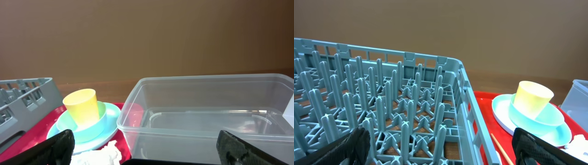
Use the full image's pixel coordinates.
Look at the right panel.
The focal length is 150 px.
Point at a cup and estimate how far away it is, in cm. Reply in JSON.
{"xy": [532, 99], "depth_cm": 33.7}
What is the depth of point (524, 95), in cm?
34.6
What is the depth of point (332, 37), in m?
0.550
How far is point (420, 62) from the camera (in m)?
0.447
